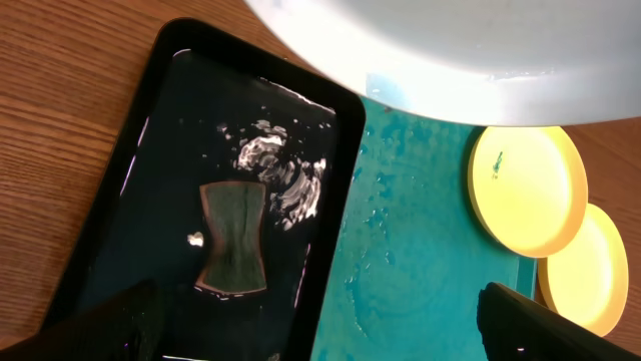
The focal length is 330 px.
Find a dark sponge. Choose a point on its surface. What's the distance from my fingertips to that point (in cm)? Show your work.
Where the fingertips would meet: at (319, 296), depth: about 9.5 cm
Dark sponge: at (232, 239), depth: about 26.7 cm
Forward = object depth - fingertip depth = 26.7 - 9.5 = 17.2 cm
Right of the fingertips: about -7.3 cm
Down from the fingertips: about 1.4 cm
Total distance = sqrt(forward^2 + right^2 + down^2) = sqrt(17.2^2 + (-7.3)^2 + 1.4^2) = 18.7 cm
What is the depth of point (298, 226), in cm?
30.7
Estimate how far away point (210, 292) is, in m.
0.268
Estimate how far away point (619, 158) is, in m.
0.539
